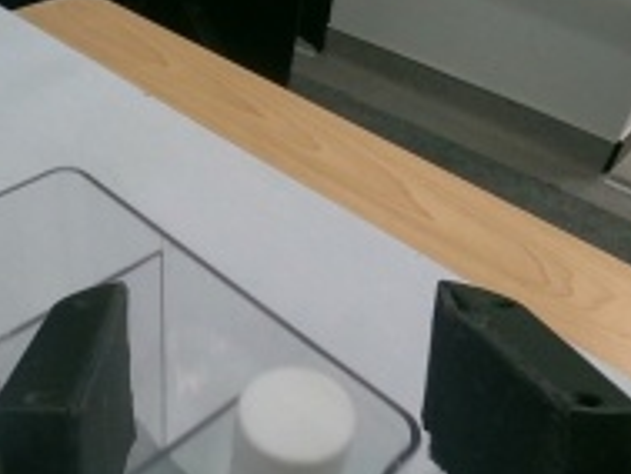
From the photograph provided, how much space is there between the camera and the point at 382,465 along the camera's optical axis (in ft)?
0.504

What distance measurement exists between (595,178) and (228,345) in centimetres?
156.6

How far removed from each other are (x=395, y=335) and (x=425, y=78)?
1.555m

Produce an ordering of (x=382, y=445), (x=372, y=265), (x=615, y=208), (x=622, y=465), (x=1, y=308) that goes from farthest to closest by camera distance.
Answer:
(x=615, y=208) > (x=372, y=265) > (x=1, y=308) > (x=382, y=445) > (x=622, y=465)

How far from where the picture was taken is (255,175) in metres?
0.389

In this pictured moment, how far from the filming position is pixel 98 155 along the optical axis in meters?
0.383

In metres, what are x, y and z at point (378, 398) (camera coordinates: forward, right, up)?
(0.157, 0.013, -0.035)

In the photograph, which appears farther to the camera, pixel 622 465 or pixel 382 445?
pixel 382 445

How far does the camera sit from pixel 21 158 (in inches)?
14.66

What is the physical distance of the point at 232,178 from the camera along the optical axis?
38.5 centimetres

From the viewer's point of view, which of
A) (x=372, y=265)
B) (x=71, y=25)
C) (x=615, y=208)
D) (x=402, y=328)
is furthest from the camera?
(x=615, y=208)

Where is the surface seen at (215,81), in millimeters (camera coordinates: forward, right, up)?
(500, -70, 105)

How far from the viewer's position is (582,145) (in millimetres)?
1649

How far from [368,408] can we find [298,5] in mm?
1304

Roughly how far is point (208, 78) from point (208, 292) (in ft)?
1.123

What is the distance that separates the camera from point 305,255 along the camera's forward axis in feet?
1.133

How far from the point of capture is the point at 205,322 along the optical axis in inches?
7.59

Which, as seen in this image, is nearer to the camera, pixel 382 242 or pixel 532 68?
pixel 382 242

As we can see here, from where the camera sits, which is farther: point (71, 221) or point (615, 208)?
point (615, 208)

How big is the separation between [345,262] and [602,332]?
0.409ft

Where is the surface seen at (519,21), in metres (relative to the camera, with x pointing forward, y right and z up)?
(1.625, 0.415, 0.444)

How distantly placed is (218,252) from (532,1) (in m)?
1.426

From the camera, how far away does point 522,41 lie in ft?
5.386
